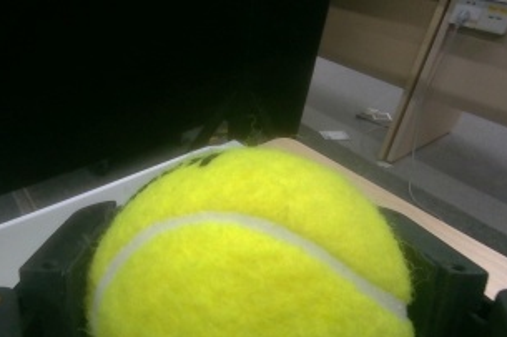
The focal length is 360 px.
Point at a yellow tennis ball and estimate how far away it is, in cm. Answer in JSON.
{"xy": [248, 299], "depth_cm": 4.8}
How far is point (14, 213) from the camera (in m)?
1.35
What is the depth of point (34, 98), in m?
1.05
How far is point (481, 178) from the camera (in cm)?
157.9
